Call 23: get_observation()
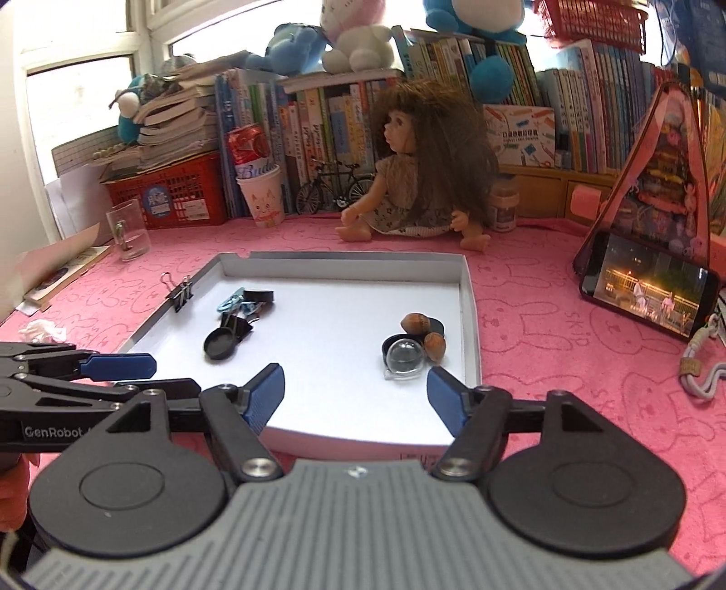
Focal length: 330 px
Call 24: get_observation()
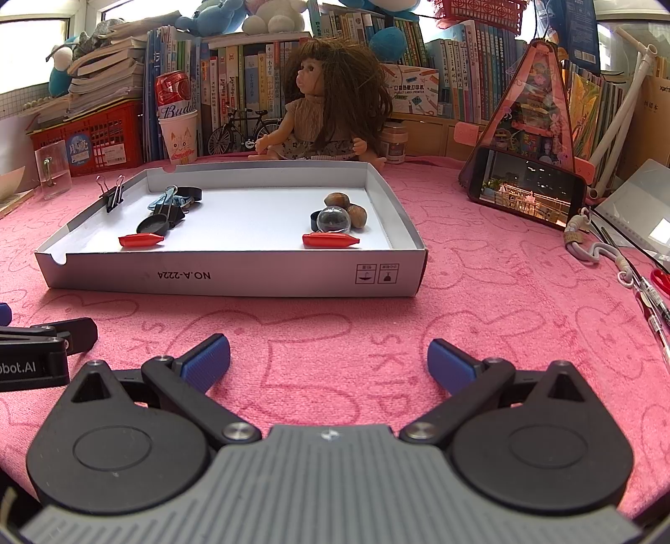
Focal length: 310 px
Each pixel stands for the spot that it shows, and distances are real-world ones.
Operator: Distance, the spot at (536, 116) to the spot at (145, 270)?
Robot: Around 47.5 centimetres.
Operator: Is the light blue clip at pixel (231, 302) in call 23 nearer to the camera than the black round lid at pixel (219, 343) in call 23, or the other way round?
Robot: The black round lid.
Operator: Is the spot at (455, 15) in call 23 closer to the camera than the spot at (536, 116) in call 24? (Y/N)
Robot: N.
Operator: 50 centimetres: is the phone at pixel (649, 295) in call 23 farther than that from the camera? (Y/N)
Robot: N.
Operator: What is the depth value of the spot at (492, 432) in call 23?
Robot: Around 6.8 centimetres.
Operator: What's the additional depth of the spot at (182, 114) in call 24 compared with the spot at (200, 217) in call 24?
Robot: Around 17.7 centimetres.
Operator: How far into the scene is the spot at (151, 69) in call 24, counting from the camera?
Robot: Around 46.2 centimetres.
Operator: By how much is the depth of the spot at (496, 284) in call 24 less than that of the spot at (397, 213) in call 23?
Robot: 26.0 centimetres.
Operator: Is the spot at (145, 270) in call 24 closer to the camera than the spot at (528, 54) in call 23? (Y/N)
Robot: Y.
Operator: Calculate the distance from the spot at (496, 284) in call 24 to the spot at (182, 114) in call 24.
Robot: Around 55.1 centimetres.
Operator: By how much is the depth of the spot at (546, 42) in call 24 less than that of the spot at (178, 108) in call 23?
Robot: 26.6 centimetres.
